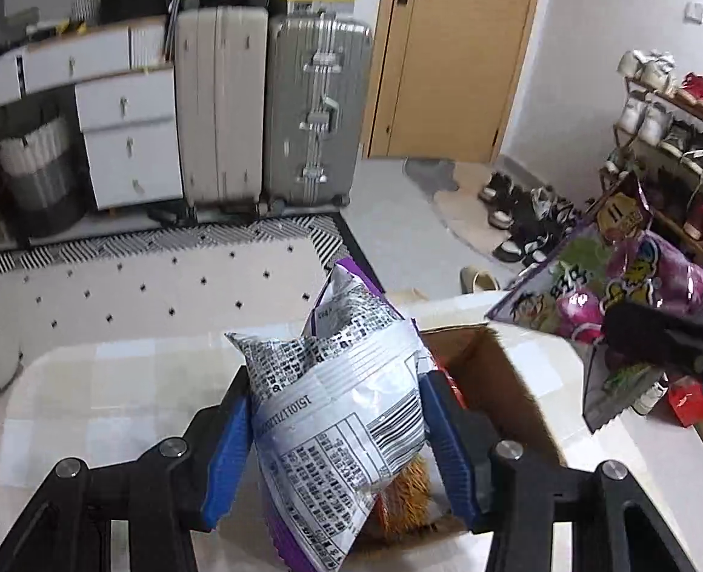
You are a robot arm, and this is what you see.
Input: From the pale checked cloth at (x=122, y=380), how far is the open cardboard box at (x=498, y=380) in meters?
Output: 0.41
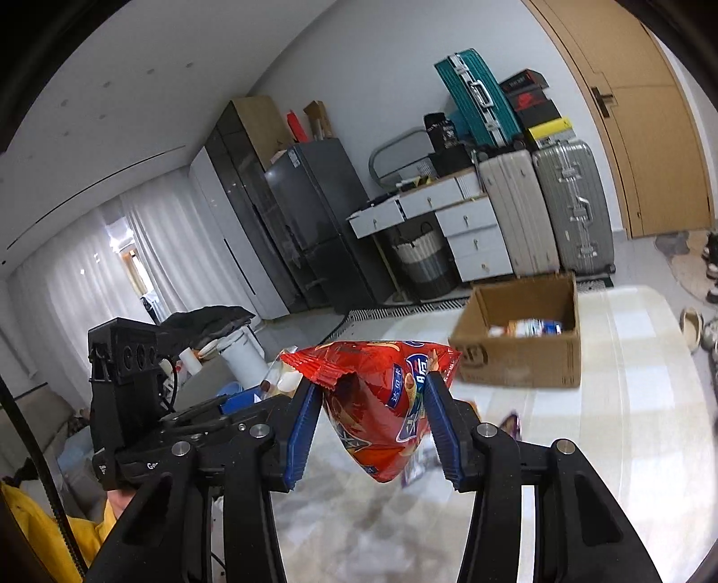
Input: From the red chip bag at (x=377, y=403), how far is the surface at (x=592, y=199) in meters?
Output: 1.64
